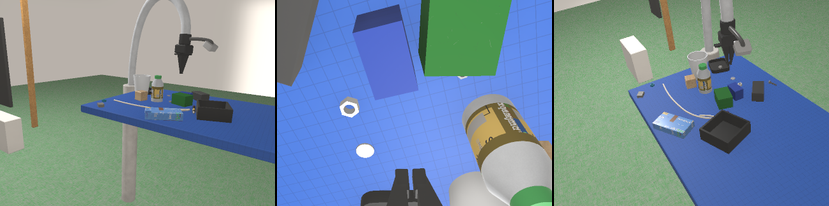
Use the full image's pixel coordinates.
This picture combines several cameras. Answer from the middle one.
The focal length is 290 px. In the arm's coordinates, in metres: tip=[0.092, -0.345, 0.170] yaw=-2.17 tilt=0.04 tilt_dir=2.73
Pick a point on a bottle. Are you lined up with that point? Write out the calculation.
Bottle: at (512, 161)
Where the gripper would land: (401, 92)
Error right in the image ≈ 0.076 m
Error up in the image ≈ -0.034 m
Image right, in the arm's axes = (cos(yaw), sin(yaw)) = (cos(-2.17), sin(-2.17)) = (-0.564, -0.826)
Image up, in the arm's axes = (-sin(yaw), cos(yaw)) = (0.826, -0.564)
Move = error right × image right + error up × image up = 0.076 × (-0.564, -0.826) + (-0.034) × (0.826, -0.564) = (-0.071, -0.044) m
Target = tip + move = (0.092, -0.345) + (-0.071, -0.044) = (0.021, -0.389) m
Distance to move = √((-0.071)² + (-0.044)²) = 0.084 m
Lined up (within 0.02 m)? 0.084 ≥ 0.02, so no
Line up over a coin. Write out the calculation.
Coin: at (364, 150)
Where the gripper would land: (401, 92)
Error right in the image ≈ -0.036 m
Error up in the image ≈ -0.093 m
Image right, in the arm's axes = (cos(yaw), sin(yaw)) = (cos(-2.17), sin(-2.17)) = (-0.564, -0.826)
Image up, in the arm's axes = (-sin(yaw), cos(yaw)) = (0.826, -0.564)
Move = error right × image right + error up × image up = -0.036 × (-0.564, -0.826) + (-0.093) × (0.826, -0.564) = (-0.057, 0.082) m
Target = tip + move = (0.092, -0.345) + (-0.057, 0.082) = (0.035, -0.263) m
Distance to move = √((-0.057)² + 0.082²) = 0.100 m
Lined up before moving (within 0.02 m)? 0.100 ≥ 0.02, so no
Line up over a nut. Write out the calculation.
Nut: at (347, 110)
Where the gripper would land: (401, 92)
Error right in the image ≈ -0.049 m
Error up in the image ≈ -0.042 m
Image right, in the arm's axes = (cos(yaw), sin(yaw)) = (cos(-2.17), sin(-2.17)) = (-0.564, -0.826)
Image up, in the arm's axes = (-sin(yaw), cos(yaw)) = (0.826, -0.564)
Move = error right × image right + error up × image up = -0.049 × (-0.564, -0.826) + (-0.042) × (0.826, -0.564) = (-0.007, 0.064) m
Target = tip + move = (0.092, -0.345) + (-0.007, 0.064) = (0.085, -0.281) m
Distance to move = √((-0.007)² + 0.064²) = 0.064 m
Lined up before moving (within 0.02 m)? 0.064 ≥ 0.02, so no
